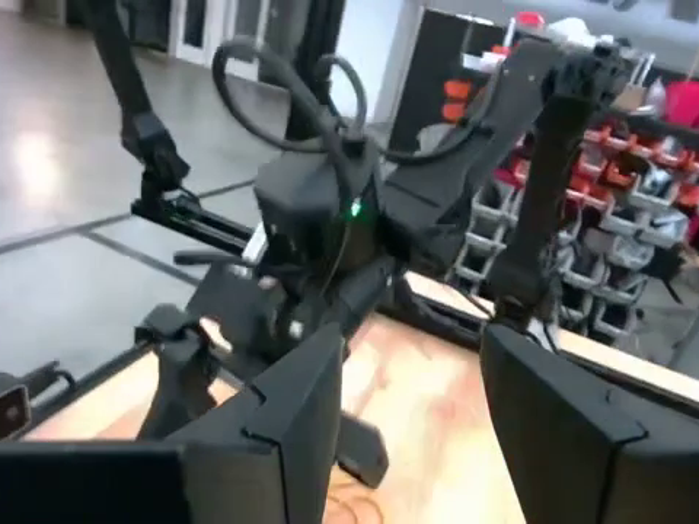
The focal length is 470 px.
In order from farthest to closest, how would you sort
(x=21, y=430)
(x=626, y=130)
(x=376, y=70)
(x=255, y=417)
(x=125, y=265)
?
(x=376, y=70) > (x=125, y=265) > (x=626, y=130) > (x=21, y=430) > (x=255, y=417)

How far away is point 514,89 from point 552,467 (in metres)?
0.37

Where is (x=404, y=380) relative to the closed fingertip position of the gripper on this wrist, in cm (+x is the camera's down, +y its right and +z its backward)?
(12.3, 5.2, -45.5)

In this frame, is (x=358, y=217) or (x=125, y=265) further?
(x=125, y=265)

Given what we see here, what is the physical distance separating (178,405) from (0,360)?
5.566 feet

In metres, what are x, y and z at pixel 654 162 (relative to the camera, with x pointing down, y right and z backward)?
(-0.406, 1.243, -1.868)

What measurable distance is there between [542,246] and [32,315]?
193.0cm

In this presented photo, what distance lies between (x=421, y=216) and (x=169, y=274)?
220.1 cm

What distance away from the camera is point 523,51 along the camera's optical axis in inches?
15.63

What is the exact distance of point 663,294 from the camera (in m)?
3.56

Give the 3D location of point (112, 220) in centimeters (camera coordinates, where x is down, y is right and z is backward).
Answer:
(-23.4, -133.4, -269.5)

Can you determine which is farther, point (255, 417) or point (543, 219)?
point (543, 219)

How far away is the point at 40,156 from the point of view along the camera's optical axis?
3.24m

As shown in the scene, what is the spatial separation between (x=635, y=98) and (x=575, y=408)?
2.25 meters

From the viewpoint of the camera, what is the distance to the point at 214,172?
11.647 feet

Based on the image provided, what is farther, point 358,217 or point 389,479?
point 389,479

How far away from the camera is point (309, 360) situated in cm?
8.5

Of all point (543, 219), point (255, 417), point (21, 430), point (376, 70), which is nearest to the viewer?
point (255, 417)

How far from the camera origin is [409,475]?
438 millimetres

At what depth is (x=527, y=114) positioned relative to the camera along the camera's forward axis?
1.265 ft

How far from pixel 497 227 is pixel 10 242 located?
226.7cm

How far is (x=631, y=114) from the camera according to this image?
1.85 m

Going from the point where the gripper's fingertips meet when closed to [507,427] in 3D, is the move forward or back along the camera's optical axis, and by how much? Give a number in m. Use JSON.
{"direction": "back", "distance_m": 0.021}

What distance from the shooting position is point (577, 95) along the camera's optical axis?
0.44 m

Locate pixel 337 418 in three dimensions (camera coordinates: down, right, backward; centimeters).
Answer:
(3.2, -0.2, -9.6)

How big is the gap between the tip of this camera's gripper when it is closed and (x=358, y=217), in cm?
17.5

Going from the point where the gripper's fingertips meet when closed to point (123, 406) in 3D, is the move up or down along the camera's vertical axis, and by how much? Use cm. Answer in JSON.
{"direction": "down", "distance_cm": 11.3}
